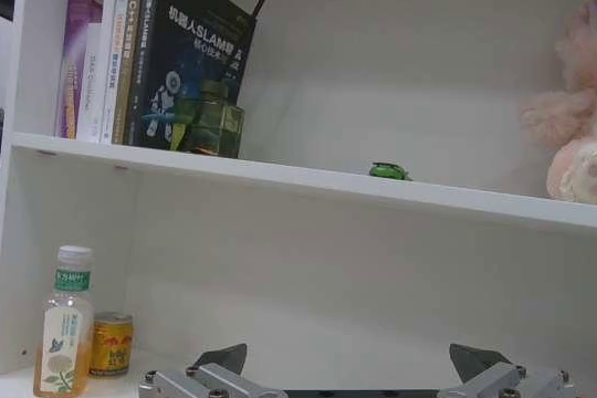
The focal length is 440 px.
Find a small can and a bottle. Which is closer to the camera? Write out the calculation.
Small can: pixel (113, 345), depth: about 65.3 cm
Bottle: pixel (65, 337), depth: about 57.0 cm
Compare the depths: 57.0 < 65.3
Closer: bottle
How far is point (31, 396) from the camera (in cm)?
57.5
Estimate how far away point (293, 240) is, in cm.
70.5
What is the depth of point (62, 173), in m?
0.649
